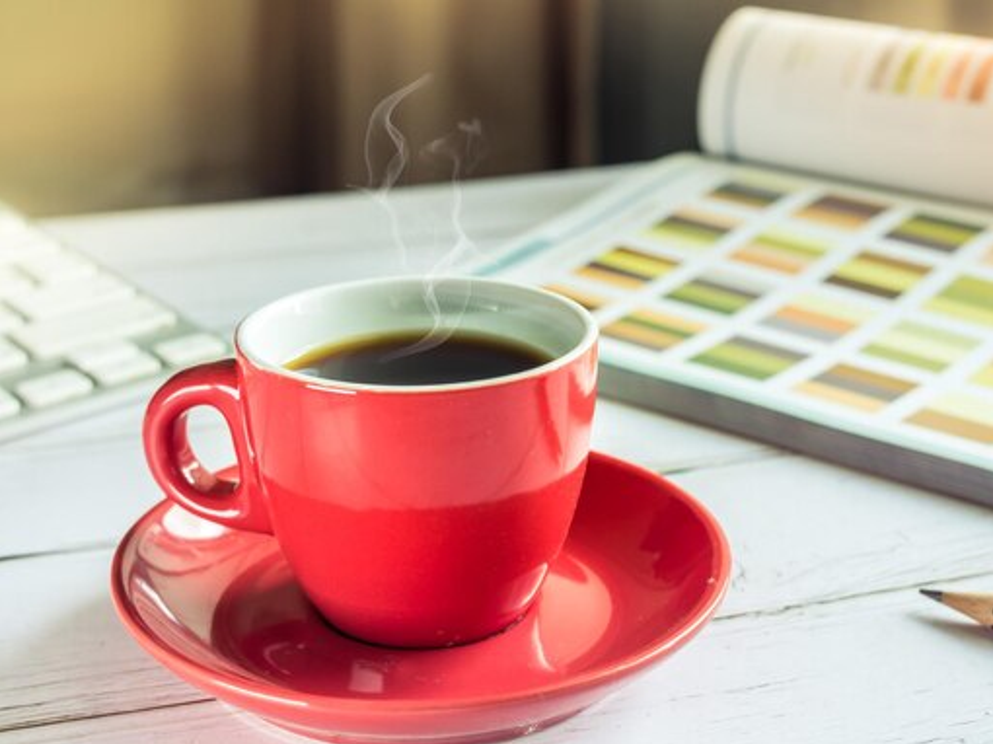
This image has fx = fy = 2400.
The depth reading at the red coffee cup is 21.4 inches.
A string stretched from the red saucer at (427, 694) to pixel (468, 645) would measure 1.0 inches.
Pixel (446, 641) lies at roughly 22.4 inches from the camera.
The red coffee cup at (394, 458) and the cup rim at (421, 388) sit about 0.7 inches from each other.
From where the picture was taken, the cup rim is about 21.2 inches away.
